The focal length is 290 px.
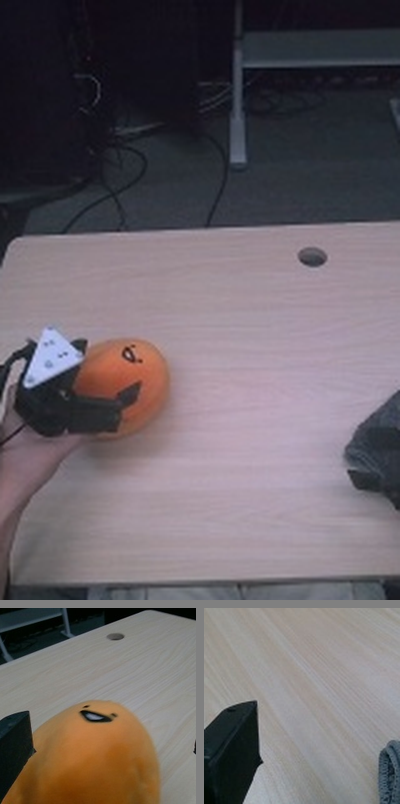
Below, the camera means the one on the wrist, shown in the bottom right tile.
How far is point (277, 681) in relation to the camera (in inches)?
7.96

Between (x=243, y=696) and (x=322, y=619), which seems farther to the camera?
(x=322, y=619)

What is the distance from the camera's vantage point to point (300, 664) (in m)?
0.208

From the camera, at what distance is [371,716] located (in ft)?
0.555

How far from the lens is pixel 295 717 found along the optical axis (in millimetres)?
180

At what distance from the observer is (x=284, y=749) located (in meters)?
0.168

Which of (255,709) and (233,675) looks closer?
(255,709)

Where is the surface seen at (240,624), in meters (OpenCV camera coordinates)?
(-0.053, -0.071, 0.253)

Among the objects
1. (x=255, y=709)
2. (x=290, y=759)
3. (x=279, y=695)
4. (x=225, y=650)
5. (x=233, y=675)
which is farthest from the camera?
(x=225, y=650)

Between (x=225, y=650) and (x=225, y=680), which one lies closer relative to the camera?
(x=225, y=680)

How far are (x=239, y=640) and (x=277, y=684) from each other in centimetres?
6.6

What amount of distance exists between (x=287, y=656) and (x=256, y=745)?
0.411 feet

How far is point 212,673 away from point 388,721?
0.134m

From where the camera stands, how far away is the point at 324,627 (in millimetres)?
229

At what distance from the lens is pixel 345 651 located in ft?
0.679

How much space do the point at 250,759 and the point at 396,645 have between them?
14.7 cm

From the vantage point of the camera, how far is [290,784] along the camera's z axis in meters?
0.154

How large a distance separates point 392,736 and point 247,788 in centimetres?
9.5

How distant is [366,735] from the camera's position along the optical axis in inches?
6.38

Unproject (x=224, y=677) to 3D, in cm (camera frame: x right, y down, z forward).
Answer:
(-5.6, -2.1, 21.6)

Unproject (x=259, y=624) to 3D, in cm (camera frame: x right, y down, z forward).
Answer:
(-3.6, -6.9, 24.8)

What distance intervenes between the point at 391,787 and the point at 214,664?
16.1cm

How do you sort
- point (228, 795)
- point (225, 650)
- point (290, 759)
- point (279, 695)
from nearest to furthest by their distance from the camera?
point (228, 795), point (290, 759), point (279, 695), point (225, 650)
